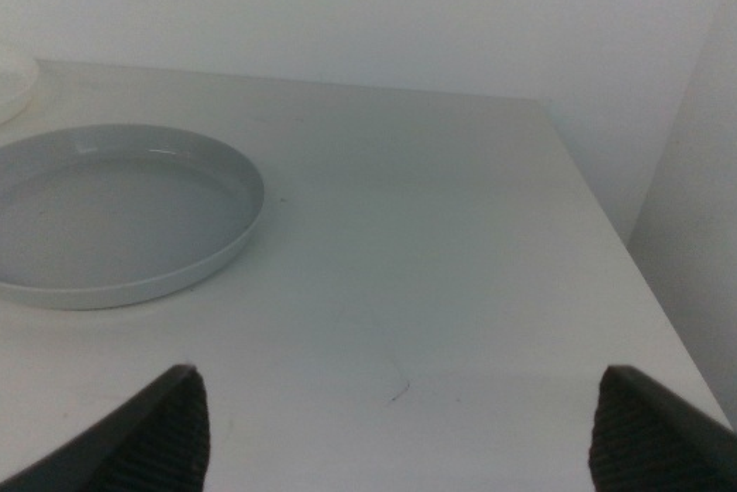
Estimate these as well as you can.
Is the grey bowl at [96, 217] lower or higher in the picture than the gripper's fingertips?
higher
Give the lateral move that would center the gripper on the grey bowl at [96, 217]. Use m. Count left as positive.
0.178
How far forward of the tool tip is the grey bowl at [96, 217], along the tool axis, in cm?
27.5
